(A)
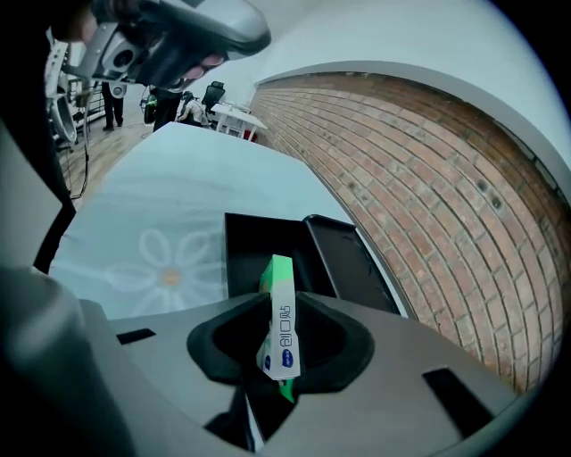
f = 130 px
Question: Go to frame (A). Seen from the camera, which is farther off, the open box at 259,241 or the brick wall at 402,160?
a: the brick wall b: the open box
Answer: a: the brick wall

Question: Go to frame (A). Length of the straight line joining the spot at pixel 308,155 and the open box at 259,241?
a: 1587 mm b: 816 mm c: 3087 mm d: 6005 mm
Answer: b: 816 mm

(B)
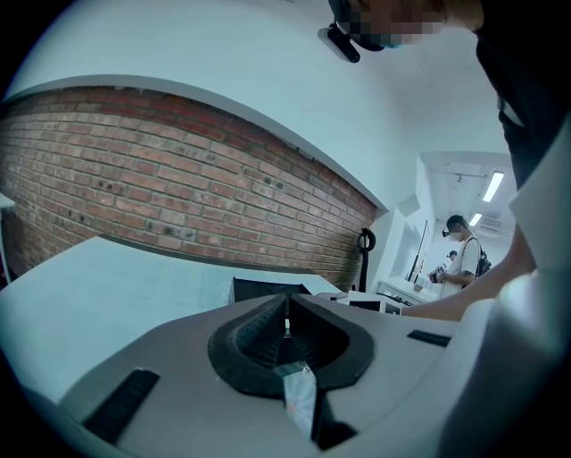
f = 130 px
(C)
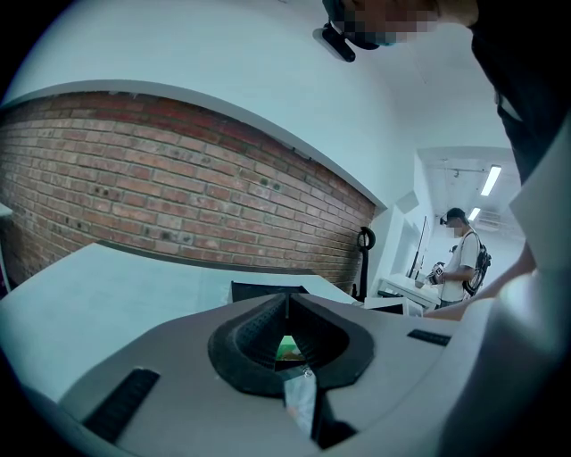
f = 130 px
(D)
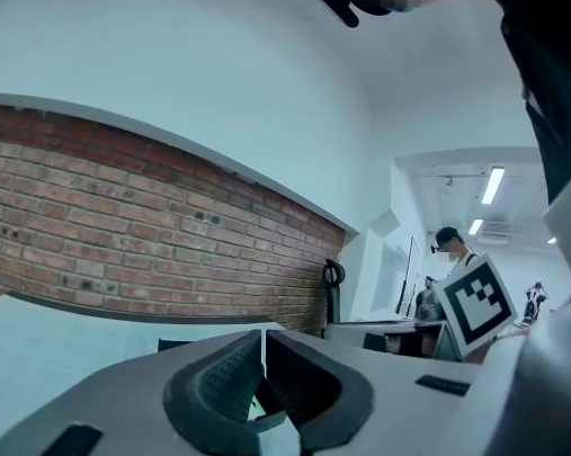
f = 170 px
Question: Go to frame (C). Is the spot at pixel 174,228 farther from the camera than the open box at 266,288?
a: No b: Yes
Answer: b: Yes

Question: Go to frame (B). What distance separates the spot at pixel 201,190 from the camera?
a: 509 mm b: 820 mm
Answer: a: 509 mm

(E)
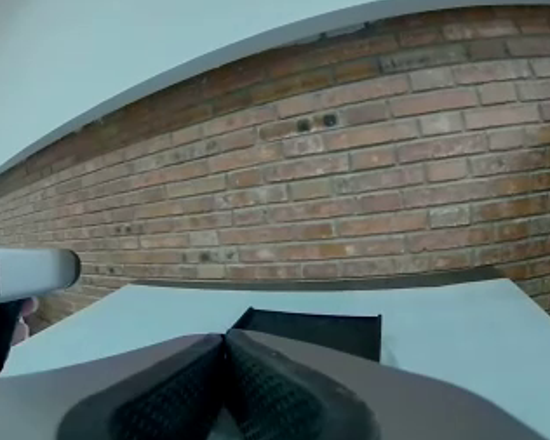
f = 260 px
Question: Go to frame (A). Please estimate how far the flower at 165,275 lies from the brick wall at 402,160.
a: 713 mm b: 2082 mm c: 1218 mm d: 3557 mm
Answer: a: 713 mm

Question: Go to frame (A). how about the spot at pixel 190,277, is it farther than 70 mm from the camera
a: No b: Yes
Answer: b: Yes

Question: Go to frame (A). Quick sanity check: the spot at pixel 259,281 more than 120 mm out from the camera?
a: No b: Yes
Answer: b: Yes

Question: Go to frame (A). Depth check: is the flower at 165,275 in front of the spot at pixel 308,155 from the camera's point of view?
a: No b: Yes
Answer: b: Yes

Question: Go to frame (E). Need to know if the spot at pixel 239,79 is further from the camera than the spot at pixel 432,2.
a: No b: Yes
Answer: b: Yes

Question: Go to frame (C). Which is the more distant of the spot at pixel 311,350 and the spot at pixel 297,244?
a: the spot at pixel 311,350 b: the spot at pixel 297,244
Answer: b: the spot at pixel 297,244

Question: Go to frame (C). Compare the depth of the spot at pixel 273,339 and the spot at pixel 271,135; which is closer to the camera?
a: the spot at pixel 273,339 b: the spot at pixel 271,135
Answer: a: the spot at pixel 273,339

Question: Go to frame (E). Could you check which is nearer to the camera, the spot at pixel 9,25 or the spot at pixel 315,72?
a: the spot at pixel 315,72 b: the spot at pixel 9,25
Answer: a: the spot at pixel 315,72

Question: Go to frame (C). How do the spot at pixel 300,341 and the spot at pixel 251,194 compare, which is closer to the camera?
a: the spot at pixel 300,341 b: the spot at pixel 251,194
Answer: a: the spot at pixel 300,341

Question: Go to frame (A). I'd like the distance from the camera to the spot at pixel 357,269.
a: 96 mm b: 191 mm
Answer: b: 191 mm

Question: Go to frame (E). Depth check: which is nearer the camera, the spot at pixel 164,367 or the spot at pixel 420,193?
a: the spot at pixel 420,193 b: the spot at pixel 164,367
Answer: b: the spot at pixel 164,367

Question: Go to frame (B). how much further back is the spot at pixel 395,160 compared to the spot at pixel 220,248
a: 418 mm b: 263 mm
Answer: a: 418 mm

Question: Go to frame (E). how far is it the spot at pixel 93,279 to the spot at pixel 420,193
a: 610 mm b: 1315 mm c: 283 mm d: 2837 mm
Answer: b: 1315 mm

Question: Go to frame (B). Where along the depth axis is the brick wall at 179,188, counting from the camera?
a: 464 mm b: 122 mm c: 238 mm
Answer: a: 464 mm

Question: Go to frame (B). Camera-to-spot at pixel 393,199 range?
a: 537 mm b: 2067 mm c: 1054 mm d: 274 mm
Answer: c: 1054 mm

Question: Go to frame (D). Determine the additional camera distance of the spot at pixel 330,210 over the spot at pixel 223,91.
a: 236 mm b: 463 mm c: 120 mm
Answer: b: 463 mm

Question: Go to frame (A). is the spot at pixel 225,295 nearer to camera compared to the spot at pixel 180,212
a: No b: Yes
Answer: b: Yes

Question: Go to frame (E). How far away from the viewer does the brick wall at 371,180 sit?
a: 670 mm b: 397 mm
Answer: a: 670 mm

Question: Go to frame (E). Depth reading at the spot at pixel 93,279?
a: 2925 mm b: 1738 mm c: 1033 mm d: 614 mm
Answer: c: 1033 mm

